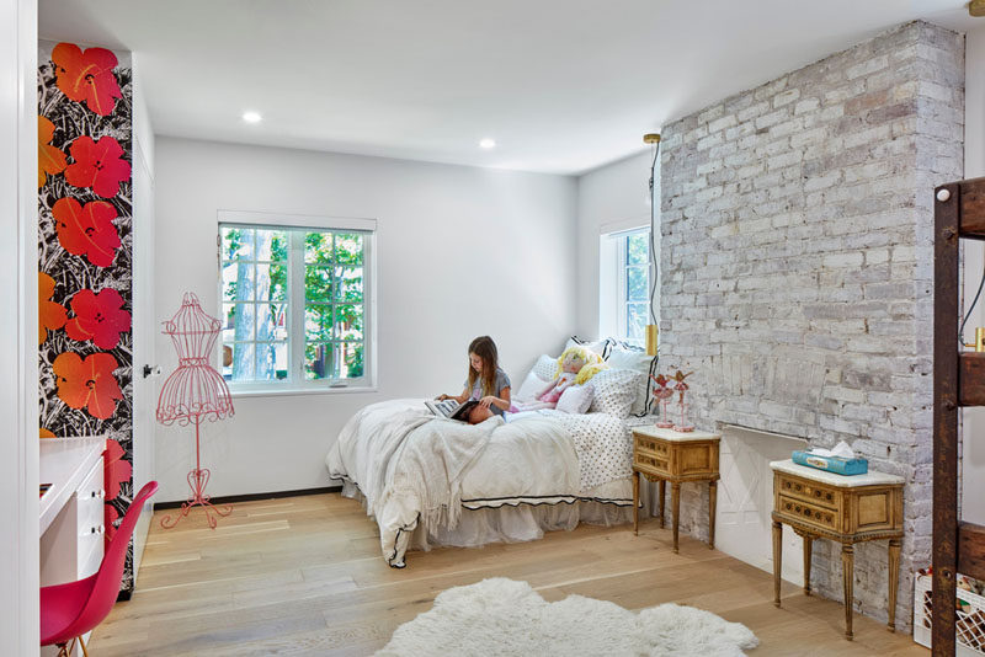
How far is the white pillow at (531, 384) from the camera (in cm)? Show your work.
Endpoints: (536, 372), (513, 400)
True size ≈ 28.7 cm
Apparent size = √((536 − 513)² + (400 − 372)²) = 36 px
Focal length ≈ 670 px
Distance from the camera = focal length × true size ÷ apparent size = 670 × 28.7 ÷ 36 = 534.1 cm
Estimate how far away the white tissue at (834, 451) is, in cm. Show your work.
Endpoints: (809, 450), (854, 453)
True size ≈ 20.2 cm
Apparent size = √((854 − 809)² + (453 − 450)²) = 45 px
Distance from the camera = focal length × true size ÷ apparent size = 670 × 20.2 ÷ 45 = 300.8 cm
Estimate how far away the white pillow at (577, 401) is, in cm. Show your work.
Endpoints: (558, 399), (594, 399)
True size ≈ 24.1 cm
Apparent size = 594 − 558 = 36 px
Distance from the camera = focal length × true size ÷ apparent size = 670 × 24.1 ÷ 36 = 448.5 cm
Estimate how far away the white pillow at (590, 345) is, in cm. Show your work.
Endpoints: (565, 345), (608, 350)
True size ≈ 35.0 cm
Apparent size = √((608 − 565)² + (350 − 345)²) = 43 px
Distance from the camera = focal length × true size ÷ apparent size = 670 × 35.0 ÷ 43 = 545.3 cm
